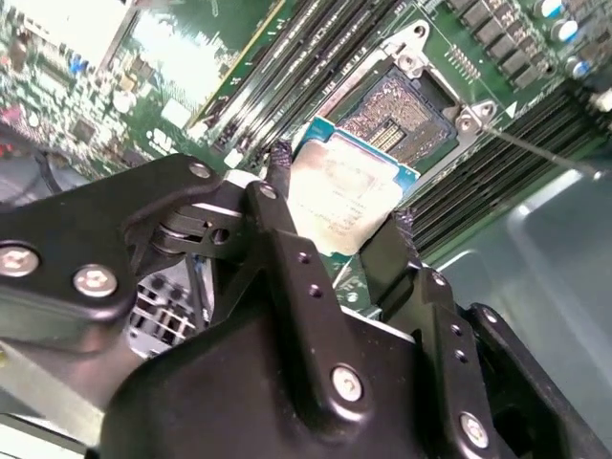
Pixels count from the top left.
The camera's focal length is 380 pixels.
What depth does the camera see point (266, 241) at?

about 90 millimetres

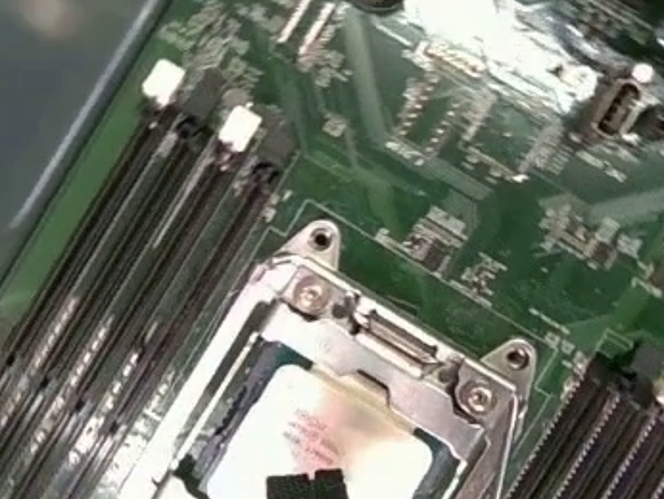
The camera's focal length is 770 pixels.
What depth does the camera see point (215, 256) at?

about 186 millimetres

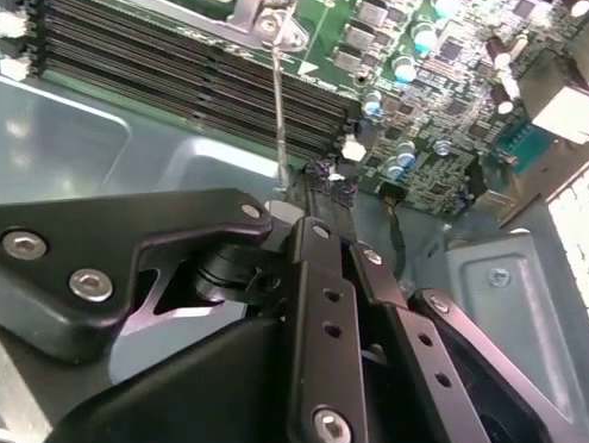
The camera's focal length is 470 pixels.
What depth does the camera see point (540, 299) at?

about 174 millimetres

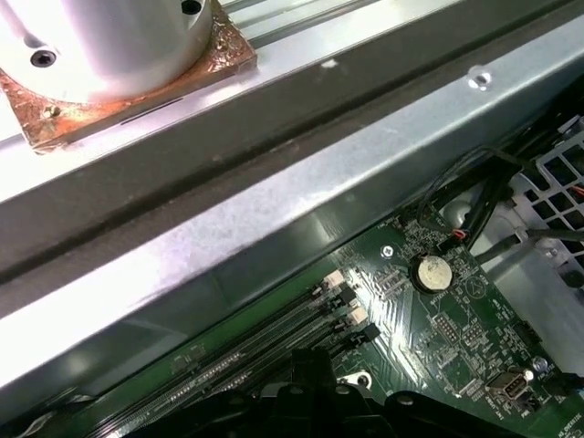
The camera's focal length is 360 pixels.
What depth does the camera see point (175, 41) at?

about 223 millimetres

